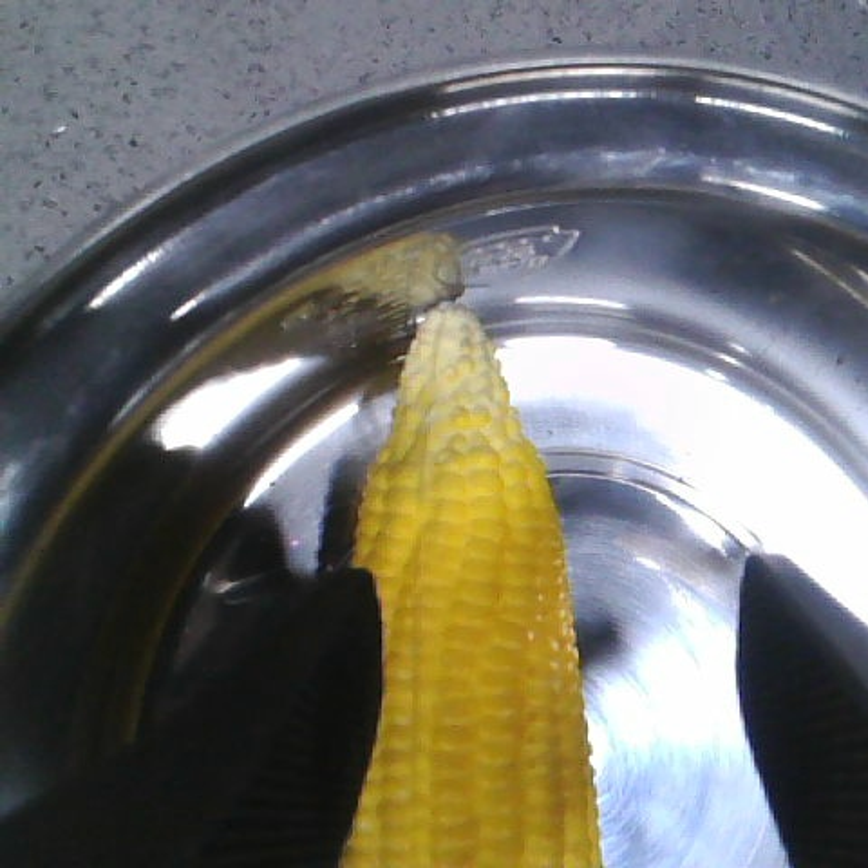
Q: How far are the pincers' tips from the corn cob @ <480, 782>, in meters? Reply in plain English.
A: About 0.046m.
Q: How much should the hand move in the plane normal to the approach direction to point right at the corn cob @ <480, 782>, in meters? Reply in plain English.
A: Go 0.013m to the left and 0.042m down.
